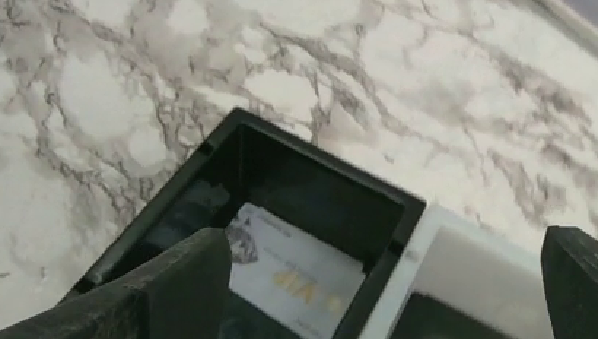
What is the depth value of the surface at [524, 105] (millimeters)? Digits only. 486
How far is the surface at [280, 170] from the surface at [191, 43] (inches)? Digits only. 6.7
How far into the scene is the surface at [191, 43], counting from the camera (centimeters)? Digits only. 49.4
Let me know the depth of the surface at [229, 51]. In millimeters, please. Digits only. 492
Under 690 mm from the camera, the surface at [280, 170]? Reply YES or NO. YES
